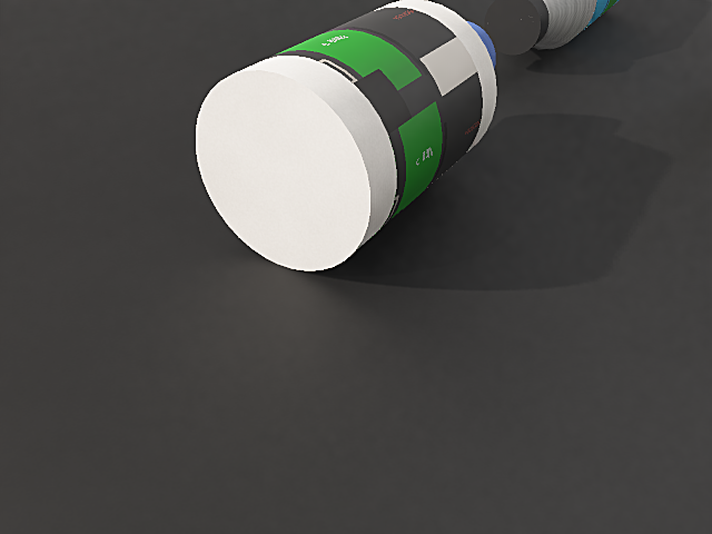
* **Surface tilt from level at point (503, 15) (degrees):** 90
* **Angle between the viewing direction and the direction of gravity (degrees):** 56
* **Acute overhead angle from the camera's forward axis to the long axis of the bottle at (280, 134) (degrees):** 31
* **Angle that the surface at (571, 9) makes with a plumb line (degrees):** 8
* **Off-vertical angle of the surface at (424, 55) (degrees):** 52
